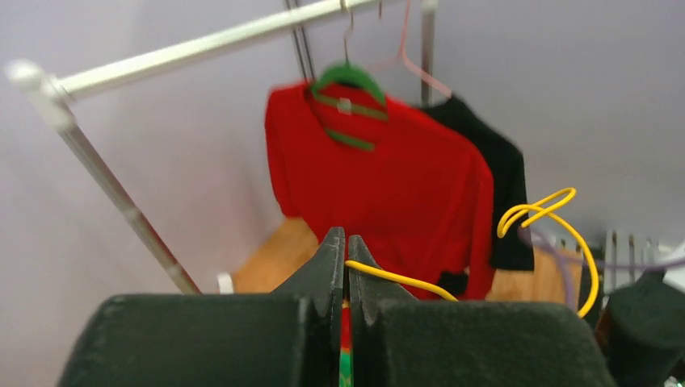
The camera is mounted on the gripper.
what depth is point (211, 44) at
39.0 centimetres
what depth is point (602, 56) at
57.8 centimetres
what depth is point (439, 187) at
49.7 centimetres
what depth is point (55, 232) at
51.6 centimetres
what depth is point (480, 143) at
47.0 centimetres
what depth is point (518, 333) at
3.3 centimetres
